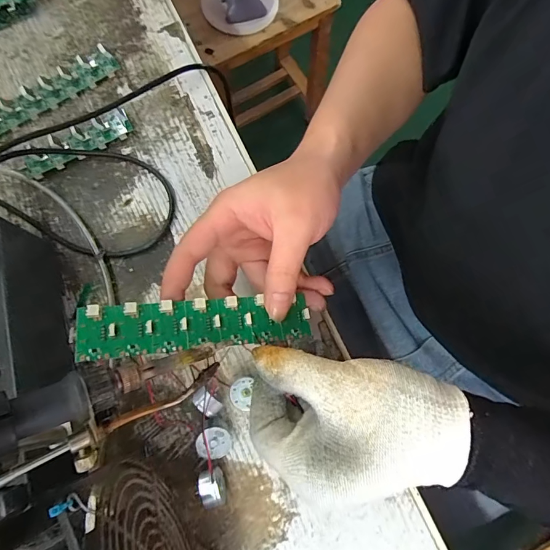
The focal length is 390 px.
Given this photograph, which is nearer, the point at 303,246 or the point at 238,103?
the point at 303,246

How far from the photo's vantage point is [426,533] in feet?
0.880

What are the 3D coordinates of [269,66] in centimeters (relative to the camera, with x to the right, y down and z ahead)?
(-1.5, -56.4, 103.5)

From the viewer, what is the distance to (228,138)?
13.55 inches

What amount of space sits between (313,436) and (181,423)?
125mm

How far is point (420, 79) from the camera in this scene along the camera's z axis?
34.8cm

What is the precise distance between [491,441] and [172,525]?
0.196 meters

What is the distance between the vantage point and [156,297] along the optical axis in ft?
1.037

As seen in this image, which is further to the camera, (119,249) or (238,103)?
(238,103)

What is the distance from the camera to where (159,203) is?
1.093 feet

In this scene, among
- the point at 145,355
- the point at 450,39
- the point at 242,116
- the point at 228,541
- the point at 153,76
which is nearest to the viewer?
the point at 145,355

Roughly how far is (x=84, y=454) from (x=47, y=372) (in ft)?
0.491

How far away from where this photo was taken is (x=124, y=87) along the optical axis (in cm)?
35.7

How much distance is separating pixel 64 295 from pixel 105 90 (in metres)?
0.192

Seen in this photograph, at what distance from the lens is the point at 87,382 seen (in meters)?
0.177

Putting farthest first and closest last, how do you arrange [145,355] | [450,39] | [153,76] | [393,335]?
[393,335]
[153,76]
[450,39]
[145,355]

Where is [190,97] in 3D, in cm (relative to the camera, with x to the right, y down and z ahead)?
(-7.8, -16.3, 35.4)

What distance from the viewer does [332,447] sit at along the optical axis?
0.648 feet

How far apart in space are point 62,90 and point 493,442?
426 millimetres

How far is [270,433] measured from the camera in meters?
0.216

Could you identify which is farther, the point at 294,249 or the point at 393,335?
the point at 393,335

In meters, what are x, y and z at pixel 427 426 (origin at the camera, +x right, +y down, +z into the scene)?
(0.076, 0.075, 0.194)

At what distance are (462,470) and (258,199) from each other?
0.611 ft
